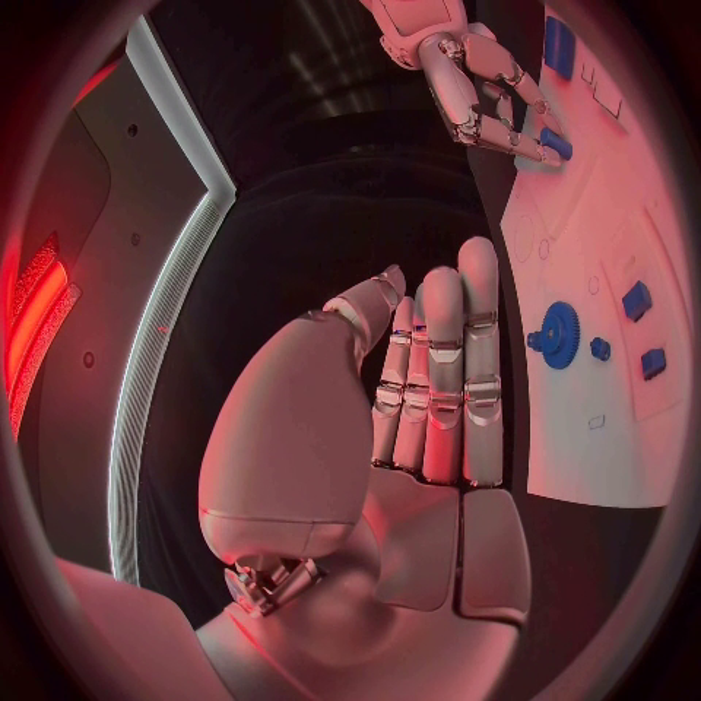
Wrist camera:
[request] How far away does pixel (402,174) sit from the point where this was shot? No need to be exact. Reply in plain English.
[reply] Around 30 inches.
[request] For the log: distance between pixel (346,222) and pixel (314,180)? No need to be exact. Reply in plain English.
[reply] Straight line: 17 inches.
[request] is pixel (403,254) further away than 15 inches from cam
[reply] yes
[request] Distance between pixel (520,254) and pixel (403,254) please
No need to be exact. Reply in plain English.
[reply] ~17 inches
[request] Let me know how far beyond pixel (520,254) pixel (284,149) sits along the viewing direction. No need to be exact. Reply in plain English.
[reply] Pixel (284,149) sits 33 inches further back.
